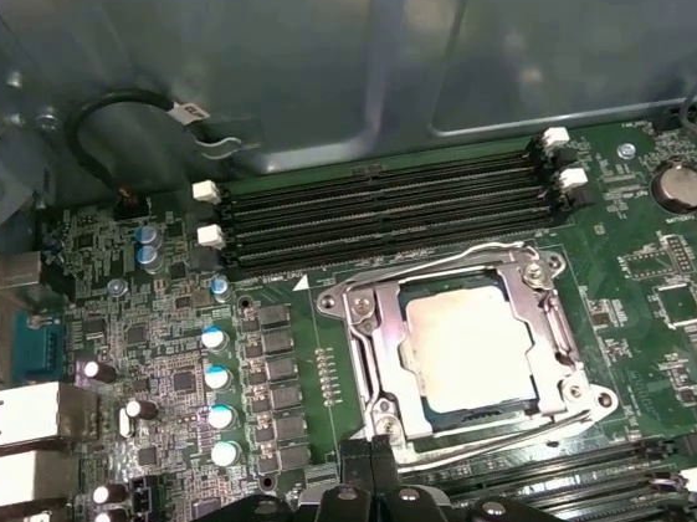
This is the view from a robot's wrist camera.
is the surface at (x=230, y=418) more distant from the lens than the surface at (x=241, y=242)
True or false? False.
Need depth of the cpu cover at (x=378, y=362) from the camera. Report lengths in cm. Depth: 18.2 cm.
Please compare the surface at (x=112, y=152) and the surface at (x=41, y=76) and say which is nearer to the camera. The nearer one is the surface at (x=41, y=76).
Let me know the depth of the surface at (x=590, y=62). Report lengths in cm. Around 19.3 cm.
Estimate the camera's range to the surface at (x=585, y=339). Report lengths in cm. Somewhere near 19.2 cm.
